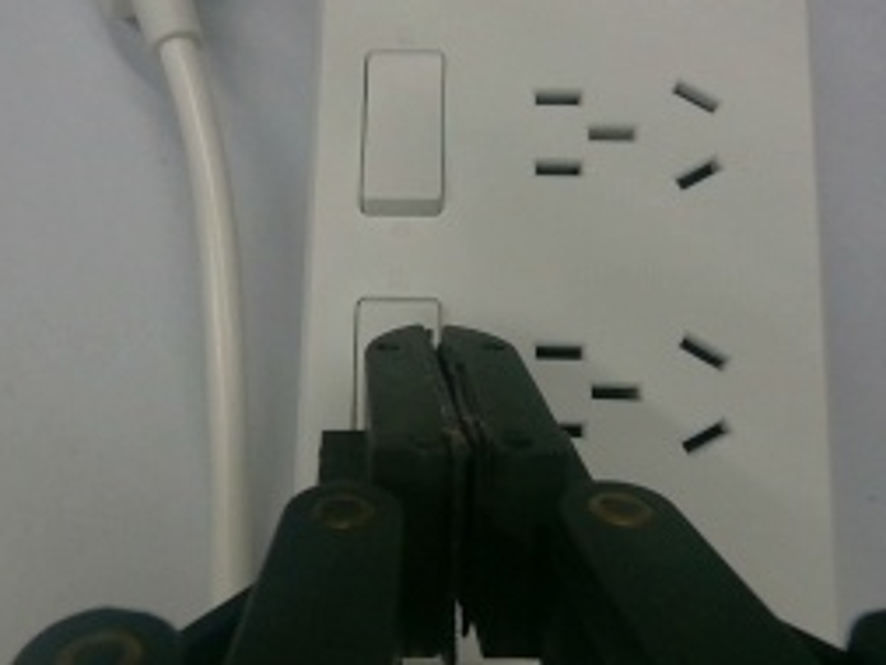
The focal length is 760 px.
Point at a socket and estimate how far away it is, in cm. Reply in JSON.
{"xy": [611, 239], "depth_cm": 12.7}
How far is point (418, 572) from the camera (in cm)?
7.3
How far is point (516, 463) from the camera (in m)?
0.069
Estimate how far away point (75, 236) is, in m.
0.161
